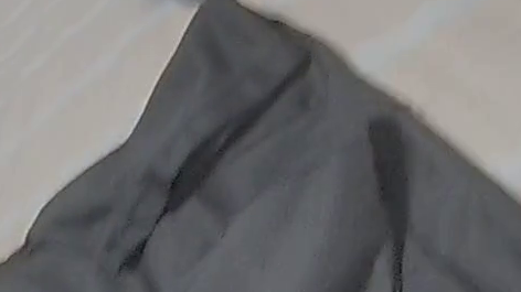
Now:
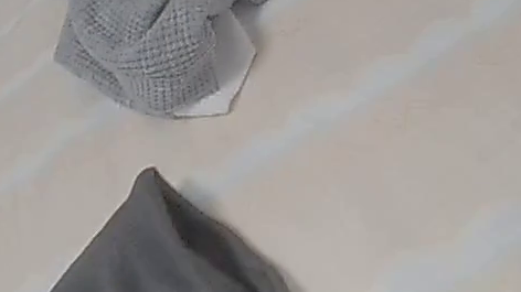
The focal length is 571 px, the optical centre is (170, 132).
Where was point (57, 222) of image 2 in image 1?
[127, 88]
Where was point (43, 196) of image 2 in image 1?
[116, 77]
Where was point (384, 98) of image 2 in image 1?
out of view
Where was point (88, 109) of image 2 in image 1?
[149, 14]
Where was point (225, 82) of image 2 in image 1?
out of view
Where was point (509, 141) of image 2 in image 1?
out of view
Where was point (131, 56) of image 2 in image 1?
out of view
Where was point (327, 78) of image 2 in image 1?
out of view
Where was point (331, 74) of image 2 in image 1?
out of view
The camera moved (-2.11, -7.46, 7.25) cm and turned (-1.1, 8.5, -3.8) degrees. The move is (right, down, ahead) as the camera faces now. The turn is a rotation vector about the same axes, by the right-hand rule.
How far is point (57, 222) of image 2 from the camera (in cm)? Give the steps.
In image 1: (127, 88)
Lens distortion: small
Without the rotation = (127, 88) rotated by (1.1, -8.5, 3.8) degrees = (44, 70)
Shift in y = 70 - 222 = -152 px
Pixels from centre = 70 - 132 = -62 px
Depth = (focal length × move down - pixels from centre × move ahead) / shift = (571 × (-7.46) - (-62) × 7.25) / (-152) = (-4259.66 - (-449.5)) / (-152) = -3810.16 / (-152) = 25.1 cm
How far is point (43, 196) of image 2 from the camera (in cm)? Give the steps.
In image 1: (116, 77)
Lens distortion: small
Without the rotation = (116, 77) rotated by (1.1, -8.5, 3.8) degrees = (33, 58)
Shift in y = 58 - 196 = -138 px
Pixels from centre = 58 - 132 = -74 px
Depth = (focal length × move down - pixels from centre × move ahead) / shift = (571 × (-7.46) - (-74) × 7.25) / (-138) = (-4259.66 - (-536.5)) / (-138) = -3723.16 / (-138) = 27.0 cm
